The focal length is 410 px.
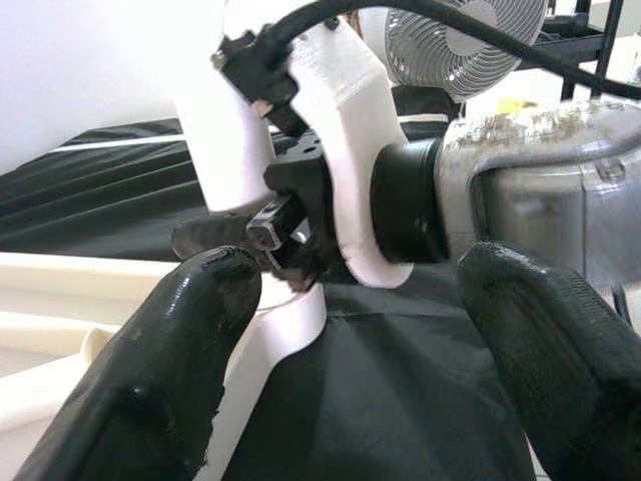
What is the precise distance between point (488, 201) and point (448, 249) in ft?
0.071

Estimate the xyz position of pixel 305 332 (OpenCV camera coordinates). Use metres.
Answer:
(-0.011, 0.061, 0.257)

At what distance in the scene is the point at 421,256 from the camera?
0.451 ft

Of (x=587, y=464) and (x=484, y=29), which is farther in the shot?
(x=484, y=29)

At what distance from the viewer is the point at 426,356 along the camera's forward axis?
244 millimetres

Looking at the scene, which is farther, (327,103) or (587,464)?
(327,103)

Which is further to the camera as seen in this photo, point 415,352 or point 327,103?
point 415,352

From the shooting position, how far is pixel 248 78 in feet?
0.409

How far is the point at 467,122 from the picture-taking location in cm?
12.6

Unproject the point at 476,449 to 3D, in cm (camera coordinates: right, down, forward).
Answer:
(7.3, 10.2, 19.3)

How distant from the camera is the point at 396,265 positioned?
0.493 ft

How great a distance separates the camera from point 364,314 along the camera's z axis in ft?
0.940

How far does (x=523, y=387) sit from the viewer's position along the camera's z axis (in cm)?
7.3

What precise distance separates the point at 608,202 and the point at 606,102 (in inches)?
1.07

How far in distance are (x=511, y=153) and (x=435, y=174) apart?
23 mm

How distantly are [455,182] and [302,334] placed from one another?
0.163m

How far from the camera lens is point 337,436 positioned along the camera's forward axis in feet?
0.702
